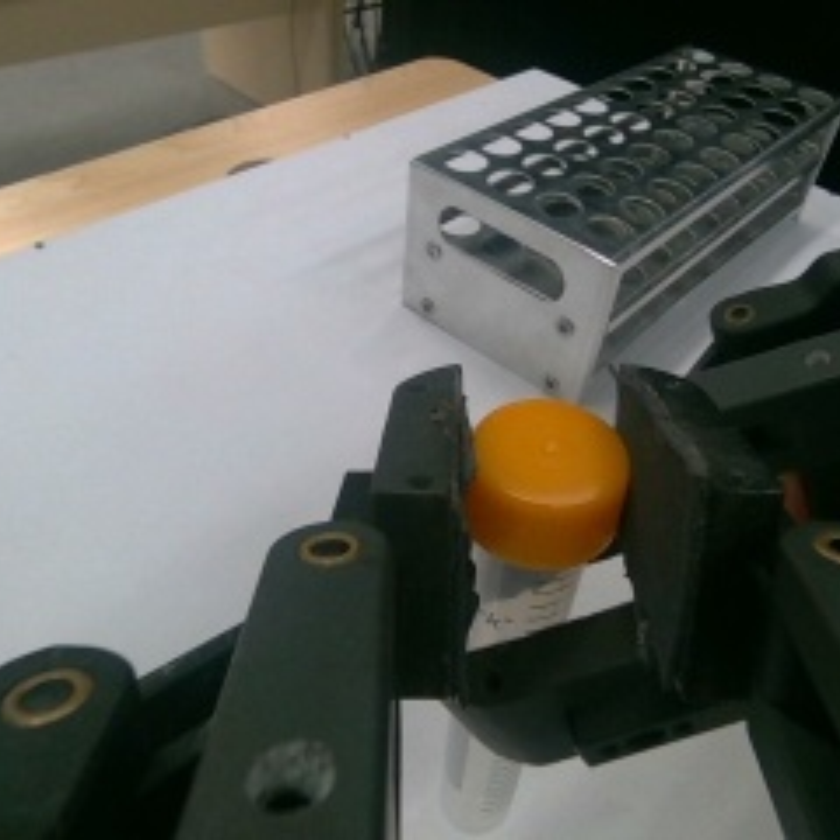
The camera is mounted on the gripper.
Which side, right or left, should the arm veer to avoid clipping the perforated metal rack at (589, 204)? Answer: left
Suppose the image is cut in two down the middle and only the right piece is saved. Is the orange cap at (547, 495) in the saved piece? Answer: yes
